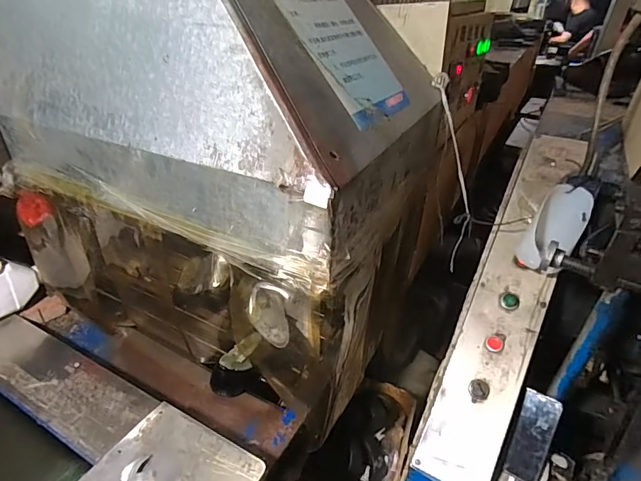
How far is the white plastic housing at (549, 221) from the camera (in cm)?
74.7
